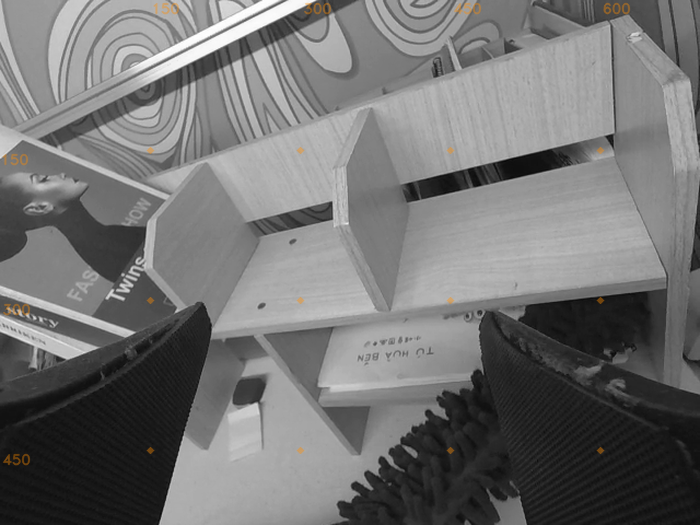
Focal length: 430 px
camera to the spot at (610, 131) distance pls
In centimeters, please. 34.1 cm
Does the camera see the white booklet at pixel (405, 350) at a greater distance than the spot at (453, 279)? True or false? true
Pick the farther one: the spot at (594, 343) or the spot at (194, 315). the spot at (594, 343)
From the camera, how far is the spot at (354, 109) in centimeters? 37.3 cm
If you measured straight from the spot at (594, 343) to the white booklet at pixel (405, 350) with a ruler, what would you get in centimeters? 17.6 cm
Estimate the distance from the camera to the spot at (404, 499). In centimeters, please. 28.7 cm
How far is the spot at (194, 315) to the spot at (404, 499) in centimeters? 22.4 cm
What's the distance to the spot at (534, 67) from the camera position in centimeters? 31.9 cm
